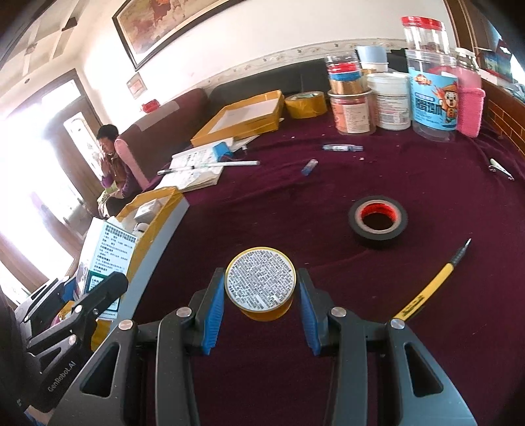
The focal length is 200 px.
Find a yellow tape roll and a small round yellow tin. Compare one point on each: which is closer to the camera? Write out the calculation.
Yellow tape roll: pixel (305, 105), depth ≈ 42.8 cm
Small round yellow tin: pixel (261, 283), depth ≈ 10.4 cm
Depths: 10.4 < 42.8
Answer: small round yellow tin
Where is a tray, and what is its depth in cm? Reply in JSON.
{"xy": [170, 222], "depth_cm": 28.4}
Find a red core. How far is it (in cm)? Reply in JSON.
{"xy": [377, 218], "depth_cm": 18.7}
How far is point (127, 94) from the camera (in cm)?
179.6
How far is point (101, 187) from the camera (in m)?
2.361
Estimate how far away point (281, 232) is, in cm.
22.2
